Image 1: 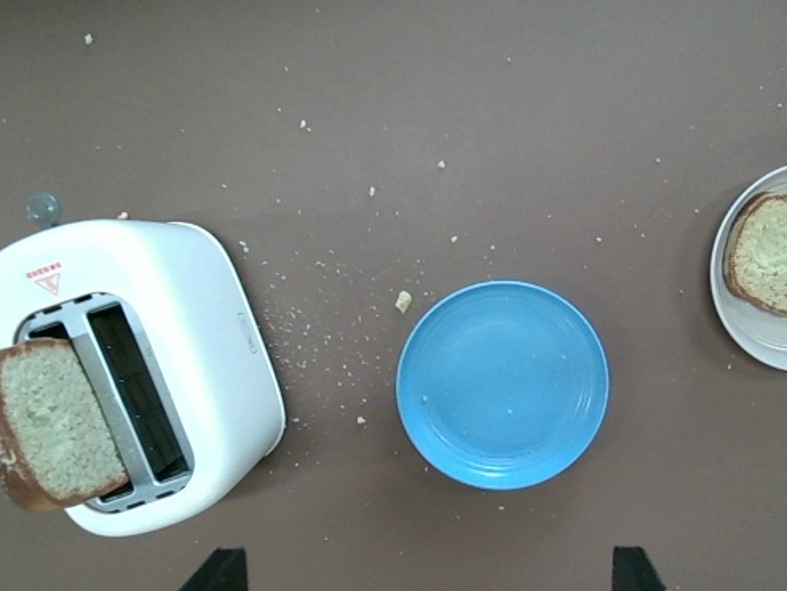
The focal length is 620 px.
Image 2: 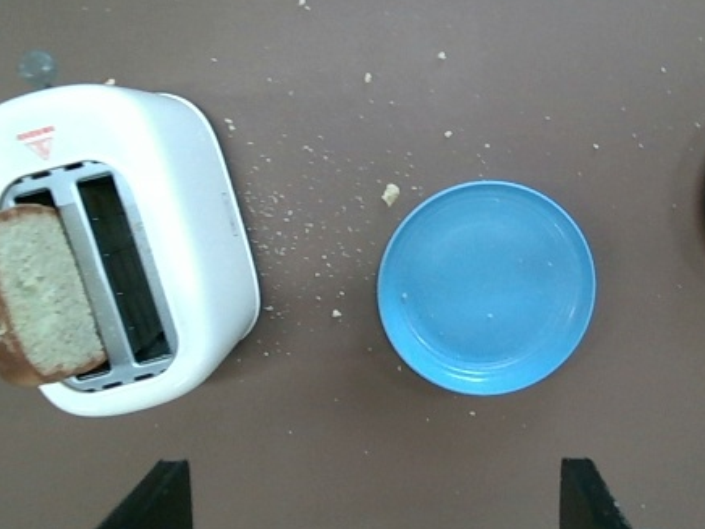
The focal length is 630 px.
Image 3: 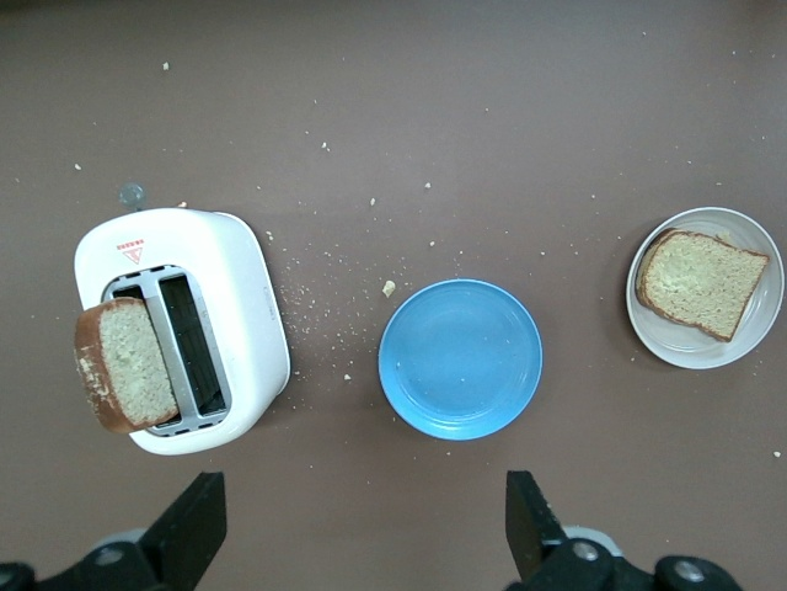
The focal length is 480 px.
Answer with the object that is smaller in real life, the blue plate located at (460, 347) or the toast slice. the toast slice
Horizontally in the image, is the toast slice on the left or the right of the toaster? right
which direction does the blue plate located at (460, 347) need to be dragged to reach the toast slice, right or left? right
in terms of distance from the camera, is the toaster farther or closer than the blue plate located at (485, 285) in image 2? closer
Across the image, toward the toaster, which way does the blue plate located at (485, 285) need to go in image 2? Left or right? left
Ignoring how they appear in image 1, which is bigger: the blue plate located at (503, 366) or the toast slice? the blue plate
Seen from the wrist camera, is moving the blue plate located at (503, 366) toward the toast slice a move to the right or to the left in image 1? left
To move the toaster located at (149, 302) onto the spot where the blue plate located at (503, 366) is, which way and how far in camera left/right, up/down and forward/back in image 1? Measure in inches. right: 9.8 in, down: 2.1 in, forward: 6.8 in
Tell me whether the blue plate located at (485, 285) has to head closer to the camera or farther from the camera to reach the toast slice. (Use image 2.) closer
